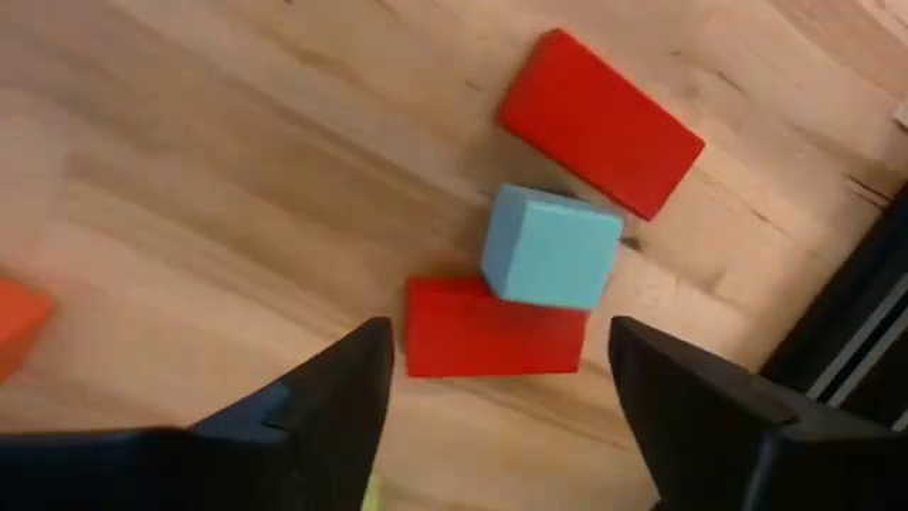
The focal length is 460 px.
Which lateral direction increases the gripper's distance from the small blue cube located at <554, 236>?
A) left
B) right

A

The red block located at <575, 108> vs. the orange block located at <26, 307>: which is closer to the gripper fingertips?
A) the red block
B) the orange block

A

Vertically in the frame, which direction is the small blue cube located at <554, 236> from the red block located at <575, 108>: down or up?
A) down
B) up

A

